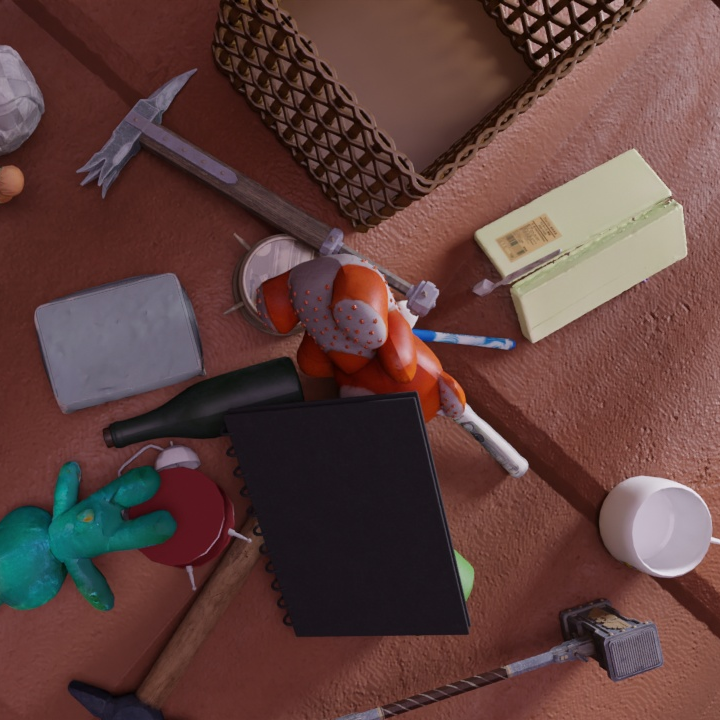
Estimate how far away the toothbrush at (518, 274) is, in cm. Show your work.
Edges: (472, 292), (562, 253)
Actual size parallel to the image plane ~ 8.6 cm
Apparent size = sqrt((562 - 472)**2 + (292 - 253)**2) = 98 px
Focal length ~ 920 px
Distance = focal length * actual size / apparent size = 920 * 8.6 / 98 = 80.7 cm
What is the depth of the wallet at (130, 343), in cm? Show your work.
Edges: (42, 359), (196, 318)
Actual size parallel to the image plane ~ 13.8 cm
Apparent size = sqrt((196 - 42)**2 + (359 - 318)**2) = 159 px
Distance = focal length * actual size / apparent size = 920 * 13.8 / 159 = 79.8 cm
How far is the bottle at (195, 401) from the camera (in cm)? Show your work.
Edges: (106, 446), (294, 363)
Actual size parallel to the image plane ~ 18.1 cm
Apparent size = sqrt((294 - 106)**2 + (446 - 363)**2) = 206 px
Distance = focal length * actual size / apparent size = 920 * 18.1 / 206 = 80.8 cm
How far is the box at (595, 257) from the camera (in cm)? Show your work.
Edges: (511, 297), (681, 205)
Actual size parallel to the image plane ~ 18.7 cm
Apparent size = sqrt((681 - 511)**2 + (297 - 205)**2) = 193 px
Distance = focal length * actual size / apparent size = 920 * 18.7 / 193 = 89.1 cm
